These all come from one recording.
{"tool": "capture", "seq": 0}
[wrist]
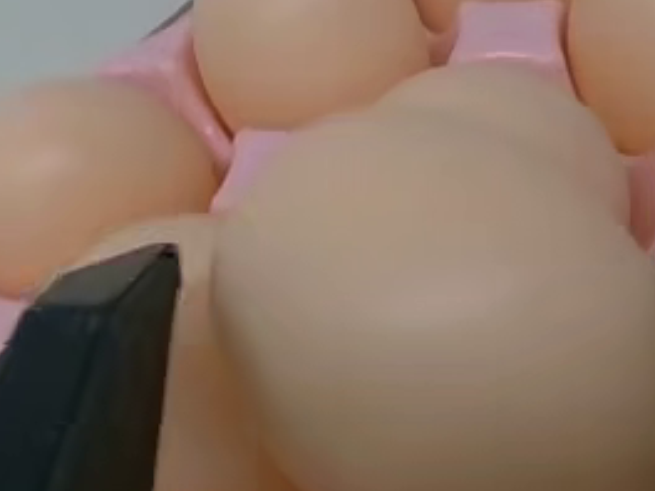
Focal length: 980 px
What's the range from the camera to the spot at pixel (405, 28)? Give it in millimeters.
approximately 159 mm
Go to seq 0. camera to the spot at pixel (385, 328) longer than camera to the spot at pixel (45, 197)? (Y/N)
N
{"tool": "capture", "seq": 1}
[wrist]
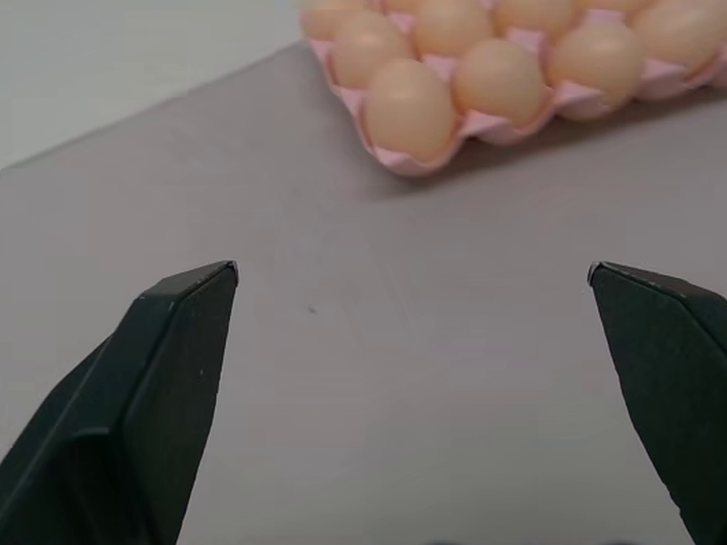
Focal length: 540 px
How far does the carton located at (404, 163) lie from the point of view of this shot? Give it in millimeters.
approximately 229 mm
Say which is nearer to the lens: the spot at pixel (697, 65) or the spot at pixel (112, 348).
the spot at pixel (112, 348)
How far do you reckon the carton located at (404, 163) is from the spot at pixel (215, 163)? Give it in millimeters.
approximately 96 mm
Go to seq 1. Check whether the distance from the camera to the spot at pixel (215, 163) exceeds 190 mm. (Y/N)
Y
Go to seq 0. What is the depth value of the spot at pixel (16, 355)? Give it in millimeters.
approximately 77 mm
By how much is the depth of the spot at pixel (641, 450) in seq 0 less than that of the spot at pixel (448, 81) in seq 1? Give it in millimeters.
153 mm
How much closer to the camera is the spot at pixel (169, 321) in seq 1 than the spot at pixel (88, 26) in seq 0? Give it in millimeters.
161 mm
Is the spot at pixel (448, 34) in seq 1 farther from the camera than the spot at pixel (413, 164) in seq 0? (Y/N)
Y
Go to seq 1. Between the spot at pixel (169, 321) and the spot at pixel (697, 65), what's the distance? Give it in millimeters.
approximately 264 mm
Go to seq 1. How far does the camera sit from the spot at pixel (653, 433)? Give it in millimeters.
approximately 84 mm
